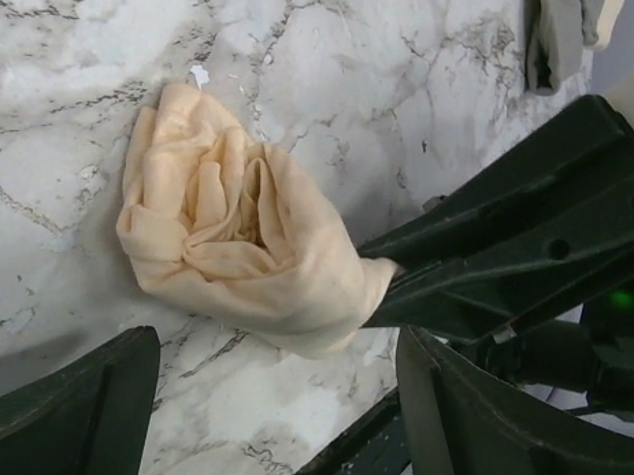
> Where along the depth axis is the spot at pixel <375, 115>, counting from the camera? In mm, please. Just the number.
271
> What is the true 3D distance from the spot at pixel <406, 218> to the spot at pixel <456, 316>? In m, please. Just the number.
0.090
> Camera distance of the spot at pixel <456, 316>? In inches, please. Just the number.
9.1
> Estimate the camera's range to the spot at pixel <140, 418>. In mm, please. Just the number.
128
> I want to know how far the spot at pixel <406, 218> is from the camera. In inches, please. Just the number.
12.1
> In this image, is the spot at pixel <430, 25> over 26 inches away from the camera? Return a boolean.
False
